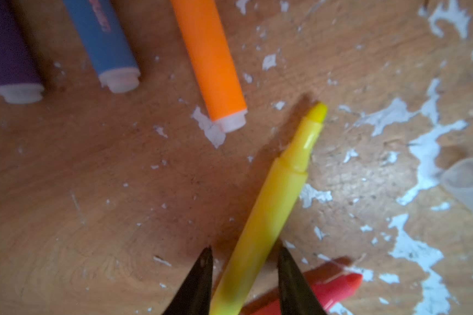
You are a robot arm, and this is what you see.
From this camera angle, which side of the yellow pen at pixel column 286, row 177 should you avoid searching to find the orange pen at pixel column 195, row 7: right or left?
Right
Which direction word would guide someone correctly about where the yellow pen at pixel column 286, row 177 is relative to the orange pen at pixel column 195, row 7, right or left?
Right
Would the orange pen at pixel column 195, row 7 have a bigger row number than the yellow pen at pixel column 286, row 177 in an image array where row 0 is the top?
No
